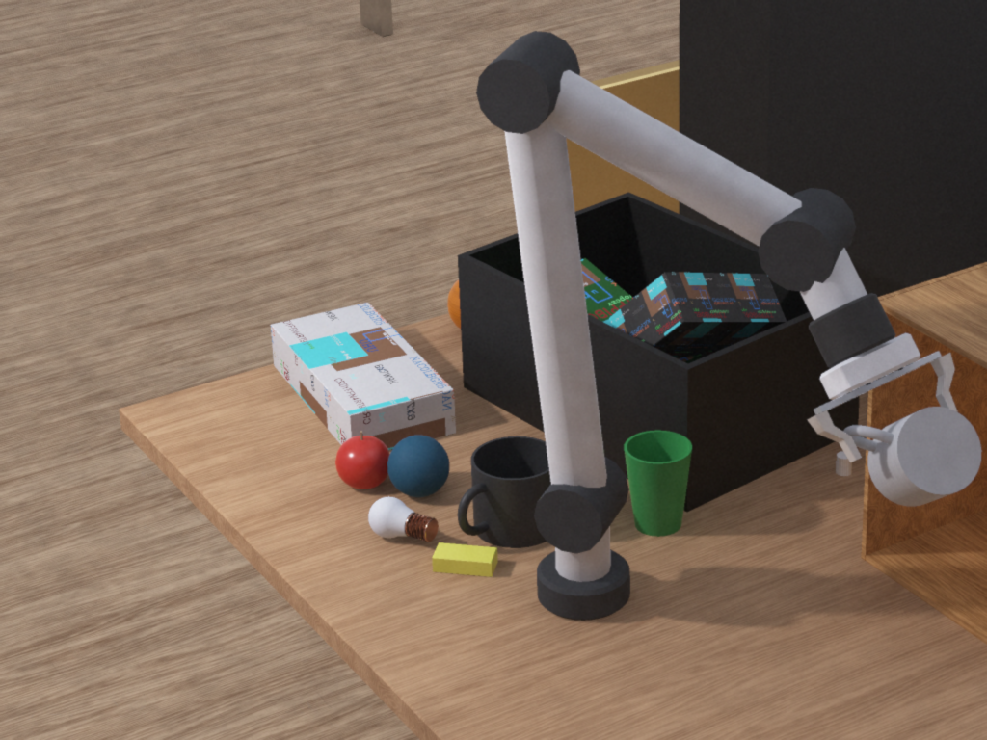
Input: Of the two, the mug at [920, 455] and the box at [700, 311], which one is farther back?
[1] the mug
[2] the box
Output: [2] the box
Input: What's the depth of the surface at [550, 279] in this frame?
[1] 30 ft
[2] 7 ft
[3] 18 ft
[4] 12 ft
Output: [2] 7 ft
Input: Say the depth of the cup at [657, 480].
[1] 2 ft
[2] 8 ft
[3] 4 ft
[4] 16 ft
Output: [2] 8 ft
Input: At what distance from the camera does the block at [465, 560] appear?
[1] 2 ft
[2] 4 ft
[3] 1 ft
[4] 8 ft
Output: [4] 8 ft
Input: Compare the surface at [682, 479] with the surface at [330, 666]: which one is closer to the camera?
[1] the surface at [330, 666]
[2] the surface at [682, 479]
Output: [2] the surface at [682, 479]
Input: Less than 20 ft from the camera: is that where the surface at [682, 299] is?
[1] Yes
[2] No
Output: [1] Yes
